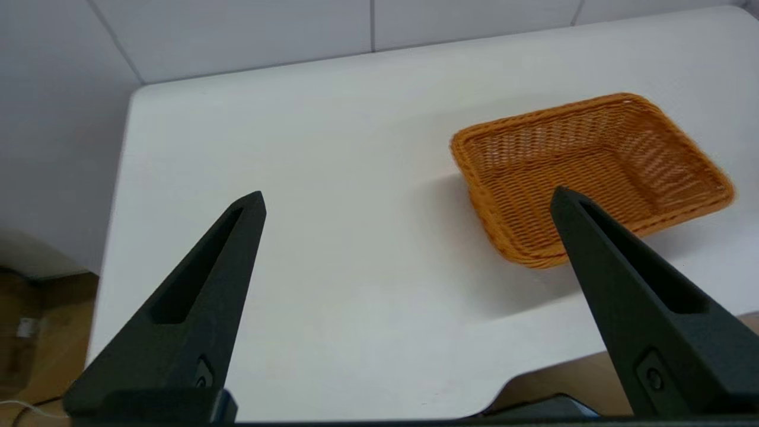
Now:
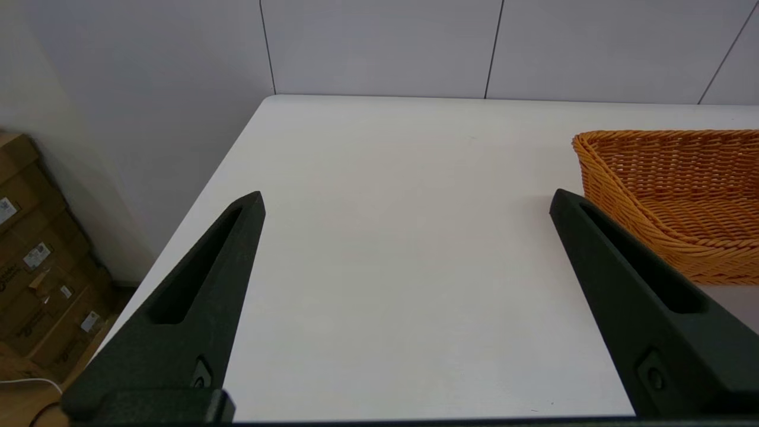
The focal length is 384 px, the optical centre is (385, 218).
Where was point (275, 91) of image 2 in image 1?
[141, 80]
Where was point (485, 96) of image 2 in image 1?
[373, 48]
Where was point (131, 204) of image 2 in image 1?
[16, 215]
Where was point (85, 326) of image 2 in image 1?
[22, 333]
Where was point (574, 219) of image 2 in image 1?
on the gripper
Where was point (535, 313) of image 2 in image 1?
[430, 312]
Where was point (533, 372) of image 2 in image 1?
[430, 367]
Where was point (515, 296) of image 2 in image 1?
[413, 300]
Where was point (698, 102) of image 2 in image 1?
[572, 21]
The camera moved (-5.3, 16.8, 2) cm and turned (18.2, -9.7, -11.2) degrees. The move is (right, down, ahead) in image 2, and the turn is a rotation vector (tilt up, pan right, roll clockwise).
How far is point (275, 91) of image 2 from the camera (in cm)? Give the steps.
In image 1: (141, 80)
Lens distortion: small
Without the rotation = (141, 80) rotated by (-18.2, 9.7, 11.2) degrees = (252, 181)
Shift in y = 181 - 91 = 90 px
Pixels from centre = 181 - 218 = -37 px
Depth = (focal length × move down - pixels from centre × move ahead) / shift = (384 × 16.8 - (-37) × 2) / 90 = (6451.2 - (-74)) / 90 = 6525.2 / 90 = 72.5 cm
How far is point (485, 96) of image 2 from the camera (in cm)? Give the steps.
In image 1: (373, 48)
Lens distortion: small
Without the rotation = (373, 48) rotated by (-18.2, 9.7, 11.2) degrees = (457, 185)
Shift in y = 185 - 96 = 89 px
Pixels from centre = 185 - 218 = -33 px
Depth = (focal length × move down - pixels from centre × move ahead) / shift = (384 × 16.8 - (-33) × 2) / 89 = (6451.2 - (-66)) / 89 = 6517.2 / 89 = 73.2 cm
